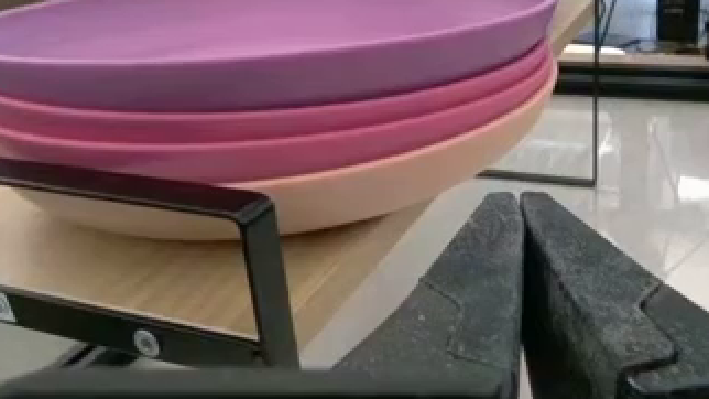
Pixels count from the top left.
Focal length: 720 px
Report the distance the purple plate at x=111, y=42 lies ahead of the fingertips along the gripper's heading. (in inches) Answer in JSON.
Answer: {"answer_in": 6.9}
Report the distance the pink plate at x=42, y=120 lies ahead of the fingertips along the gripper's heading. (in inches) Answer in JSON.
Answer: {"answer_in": 2.4}
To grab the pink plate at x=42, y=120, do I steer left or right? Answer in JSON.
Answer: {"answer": "left"}
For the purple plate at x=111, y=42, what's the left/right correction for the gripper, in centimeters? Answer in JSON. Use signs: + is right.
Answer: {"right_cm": -14.5}
